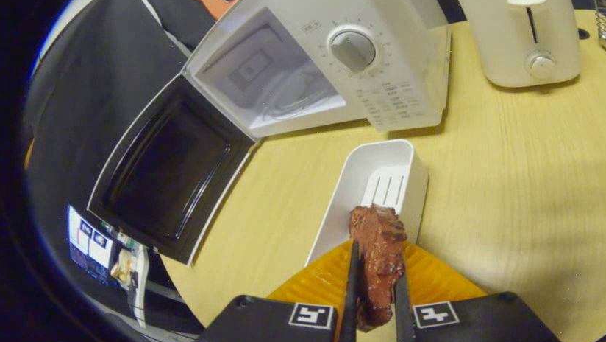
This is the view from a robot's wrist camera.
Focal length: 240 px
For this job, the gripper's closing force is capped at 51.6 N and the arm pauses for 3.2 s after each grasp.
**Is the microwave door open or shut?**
Open

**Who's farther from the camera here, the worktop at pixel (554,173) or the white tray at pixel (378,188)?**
The white tray lies farther out.

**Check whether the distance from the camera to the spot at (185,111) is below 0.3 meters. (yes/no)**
No

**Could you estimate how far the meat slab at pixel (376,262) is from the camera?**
Its depth is about 0.104 meters.

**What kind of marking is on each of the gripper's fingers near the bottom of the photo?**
Black and white square markers

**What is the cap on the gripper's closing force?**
The gripper's closing force is capped at 51.6 N.

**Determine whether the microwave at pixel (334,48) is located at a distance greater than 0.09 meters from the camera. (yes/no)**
Yes

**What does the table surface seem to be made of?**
It seems to be made of light-coloured wood or a wood-look laminate.

